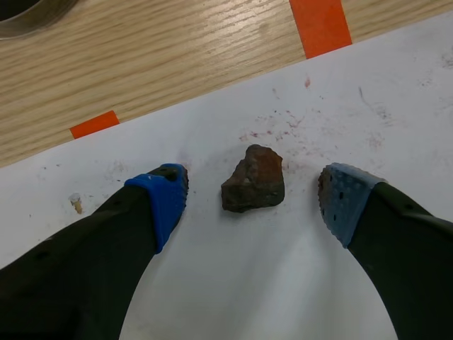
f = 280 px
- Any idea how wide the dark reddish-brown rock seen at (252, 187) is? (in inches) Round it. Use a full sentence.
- Edge to edge, the dark reddish-brown rock seen at (252, 187) spans 1 inch.
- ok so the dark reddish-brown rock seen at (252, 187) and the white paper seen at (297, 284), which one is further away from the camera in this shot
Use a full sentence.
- Comparing the dark reddish-brown rock seen at (252, 187) with the white paper seen at (297, 284), the object at greater depth is the white paper.
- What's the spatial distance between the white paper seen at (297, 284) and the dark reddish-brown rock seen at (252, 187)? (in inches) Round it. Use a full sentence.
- The segment joining the white paper seen at (297, 284) and the dark reddish-brown rock seen at (252, 187) has a length of 2 inches.
